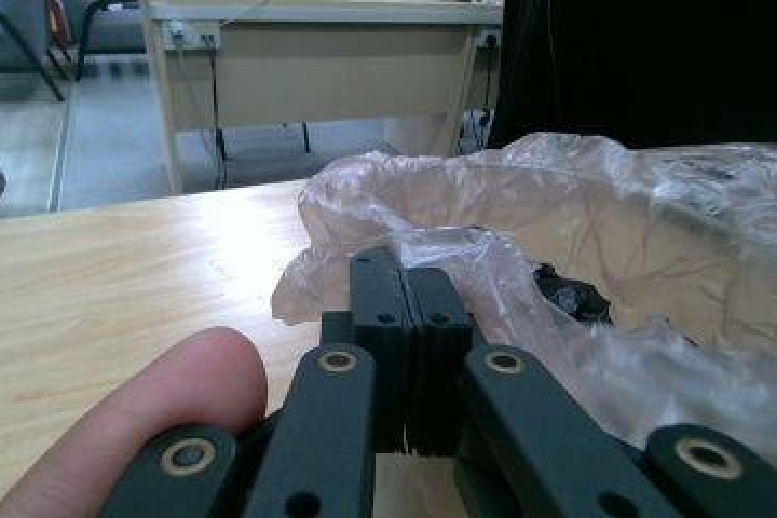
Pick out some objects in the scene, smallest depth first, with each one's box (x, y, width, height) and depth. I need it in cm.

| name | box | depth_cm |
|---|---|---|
| white power socket | [162, 22, 60, 28] | 142.4 |
| beige desk | [142, 0, 361, 192] | 178.7 |
| white power socket | [477, 26, 24, 24] | 182.9 |
| gray chair | [65, 0, 80, 80] | 307.3 |

